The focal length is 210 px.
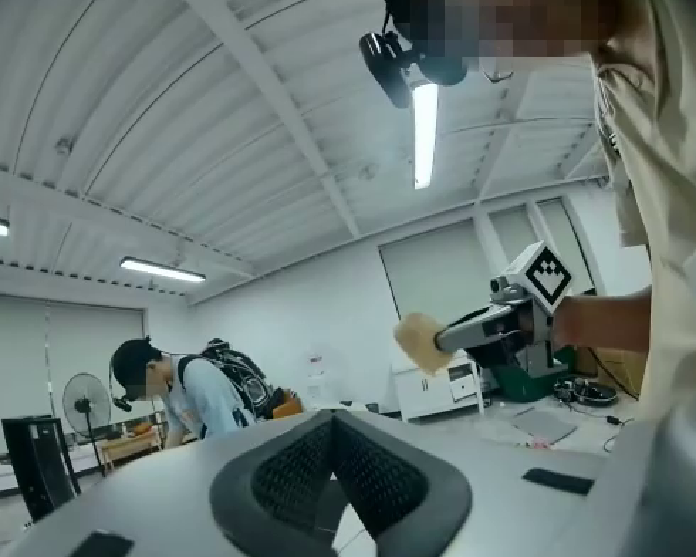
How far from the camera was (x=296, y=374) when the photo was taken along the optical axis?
10.269ft

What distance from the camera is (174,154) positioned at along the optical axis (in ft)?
4.69

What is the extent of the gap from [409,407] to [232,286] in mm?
3421

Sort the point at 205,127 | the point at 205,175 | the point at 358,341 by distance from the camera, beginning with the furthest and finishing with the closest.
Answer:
1. the point at 358,341
2. the point at 205,175
3. the point at 205,127

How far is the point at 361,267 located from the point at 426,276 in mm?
981

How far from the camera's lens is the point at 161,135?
3.962ft

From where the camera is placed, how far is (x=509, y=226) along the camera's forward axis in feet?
9.73

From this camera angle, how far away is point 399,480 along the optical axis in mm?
61

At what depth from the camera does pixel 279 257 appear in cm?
353.4

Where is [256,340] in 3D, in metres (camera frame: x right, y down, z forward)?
(-1.570, 1.046, 3.374)

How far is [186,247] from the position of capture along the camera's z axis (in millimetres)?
2421

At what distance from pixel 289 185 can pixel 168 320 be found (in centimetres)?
346.0

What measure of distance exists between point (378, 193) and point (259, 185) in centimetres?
148.8

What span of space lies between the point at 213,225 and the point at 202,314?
85.94 inches

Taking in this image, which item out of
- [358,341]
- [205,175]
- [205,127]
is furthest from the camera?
[358,341]

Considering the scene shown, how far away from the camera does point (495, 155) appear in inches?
85.62

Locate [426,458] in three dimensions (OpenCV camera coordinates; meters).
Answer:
(0.032, 0.067, 0.063)

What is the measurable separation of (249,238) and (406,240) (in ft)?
7.79

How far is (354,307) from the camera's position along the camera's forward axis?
3.18 meters

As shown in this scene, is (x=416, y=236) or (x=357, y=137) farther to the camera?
(x=416, y=236)

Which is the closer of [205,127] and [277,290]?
[205,127]

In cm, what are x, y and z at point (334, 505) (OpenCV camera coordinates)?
(-2.4, 62.5, 40.6)
